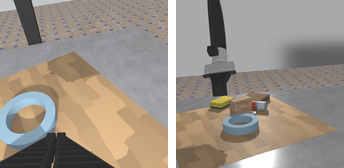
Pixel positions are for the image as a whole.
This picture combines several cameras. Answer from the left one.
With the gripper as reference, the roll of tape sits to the left.
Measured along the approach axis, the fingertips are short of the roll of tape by 14 cm.
